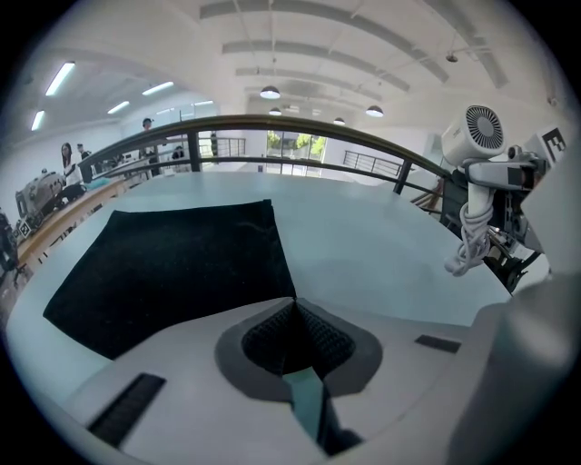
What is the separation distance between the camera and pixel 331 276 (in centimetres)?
16.6

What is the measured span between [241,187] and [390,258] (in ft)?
1.36

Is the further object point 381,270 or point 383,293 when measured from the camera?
point 381,270

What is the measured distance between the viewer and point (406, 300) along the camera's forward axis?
140 mm

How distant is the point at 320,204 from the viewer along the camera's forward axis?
35.2 cm

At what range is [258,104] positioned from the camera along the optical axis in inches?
179.17

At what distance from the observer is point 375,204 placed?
429 mm

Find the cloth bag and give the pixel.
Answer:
(173, 264)

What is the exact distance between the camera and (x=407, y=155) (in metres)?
0.73

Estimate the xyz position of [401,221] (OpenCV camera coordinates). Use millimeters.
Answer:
(329, -26, 351)

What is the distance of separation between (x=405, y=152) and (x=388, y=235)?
91.8 centimetres

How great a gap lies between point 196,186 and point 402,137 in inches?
231.82

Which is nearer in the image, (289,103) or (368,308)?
(368,308)

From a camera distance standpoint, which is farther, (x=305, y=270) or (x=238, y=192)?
(x=238, y=192)

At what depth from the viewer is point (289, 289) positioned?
0.14 meters

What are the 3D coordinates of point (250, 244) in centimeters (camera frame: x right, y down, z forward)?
(-6.0, 2.1, 18.7)

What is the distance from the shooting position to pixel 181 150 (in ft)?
10.25
